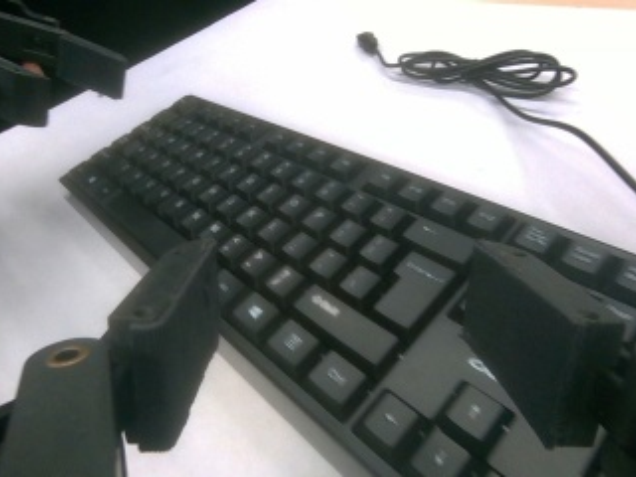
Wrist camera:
Q1. nearer the camera? the spot at (x=358, y=317) or the spot at (x=4, y=261)
A1. spot at (x=358, y=317)

Q2. the spot at (x=181, y=50) vs the spot at (x=301, y=307), which is further away
A2. spot at (x=181, y=50)

Q3. How far back from the lens is the spot at (x=472, y=36)? [centimeters] A rough figure will do.
A3. 38

Q4. Depth reading at the spot at (x=118, y=281)? [centimeters] A rough figure will do.
A4. 25

Q5. Give me the depth of the spot at (x=579, y=406). [centimeters] A rough figure will do.
A5. 7

